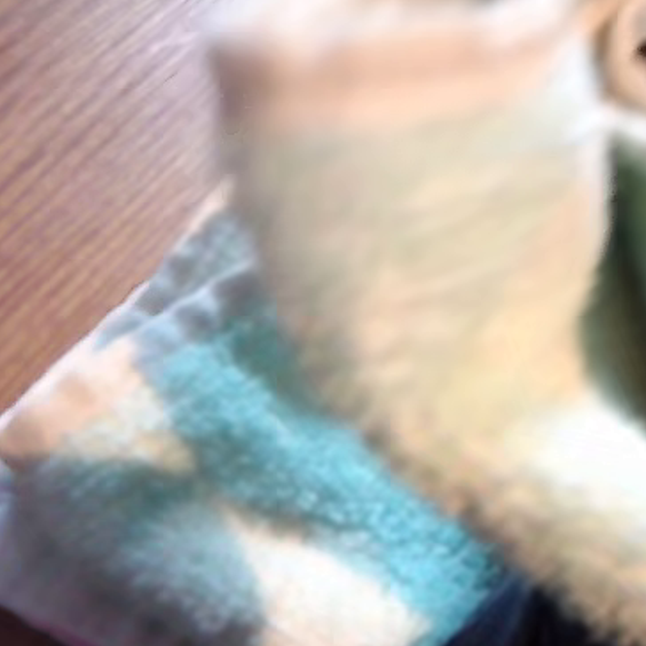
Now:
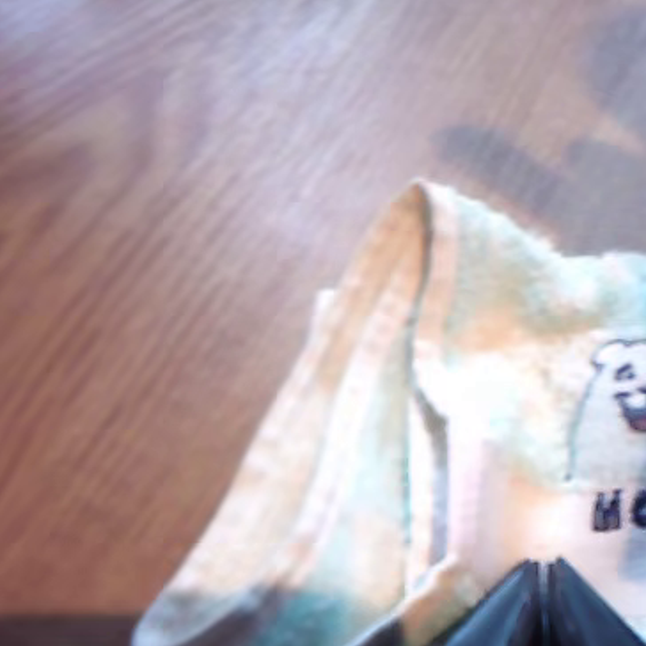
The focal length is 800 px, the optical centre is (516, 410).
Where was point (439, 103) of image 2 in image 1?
out of view
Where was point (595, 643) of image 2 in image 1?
on the gripper
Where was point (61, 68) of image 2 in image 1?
out of view
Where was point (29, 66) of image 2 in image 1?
out of view
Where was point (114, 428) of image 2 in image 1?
[32, 172]
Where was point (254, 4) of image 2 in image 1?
out of view
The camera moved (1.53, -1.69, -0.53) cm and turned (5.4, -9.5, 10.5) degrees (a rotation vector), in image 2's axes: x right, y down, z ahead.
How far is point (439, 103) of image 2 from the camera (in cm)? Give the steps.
Same point in image 1: out of view, so can't triangulate
Depth ≈ 23.2 cm
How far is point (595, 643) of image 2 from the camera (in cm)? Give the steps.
Same point in image 1: it moves with the camera, so can't triangulate
Depth ≈ 10.0 cm
